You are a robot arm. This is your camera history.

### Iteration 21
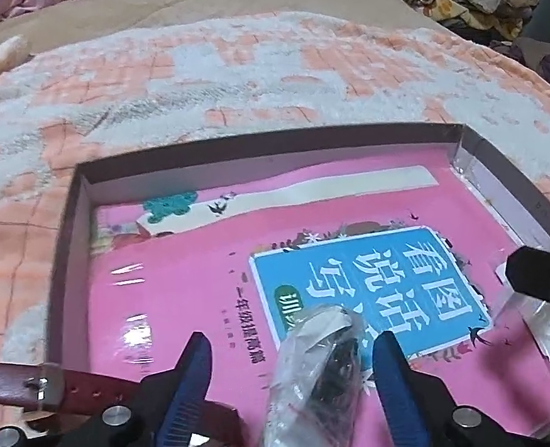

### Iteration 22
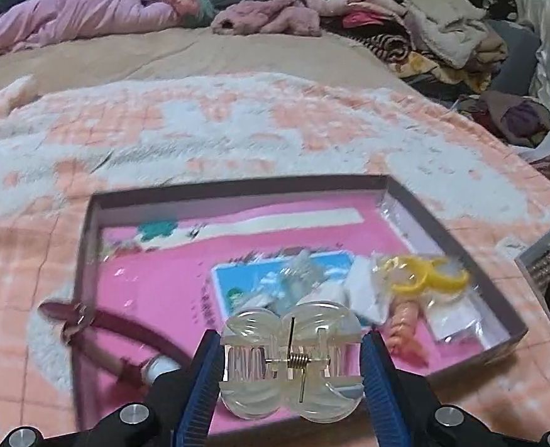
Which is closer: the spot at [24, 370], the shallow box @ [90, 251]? spot at [24, 370]
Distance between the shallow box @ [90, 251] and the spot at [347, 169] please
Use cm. 32.8
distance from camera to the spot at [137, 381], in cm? 20.7
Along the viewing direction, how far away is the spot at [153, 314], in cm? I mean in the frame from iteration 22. 25.8
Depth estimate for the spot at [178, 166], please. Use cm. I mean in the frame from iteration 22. 43.4
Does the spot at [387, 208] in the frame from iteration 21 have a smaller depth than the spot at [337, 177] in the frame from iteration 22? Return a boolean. True
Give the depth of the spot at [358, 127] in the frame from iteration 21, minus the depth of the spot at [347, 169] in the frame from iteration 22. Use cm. -21.2
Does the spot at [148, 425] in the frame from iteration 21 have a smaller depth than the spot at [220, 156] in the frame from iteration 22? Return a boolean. True
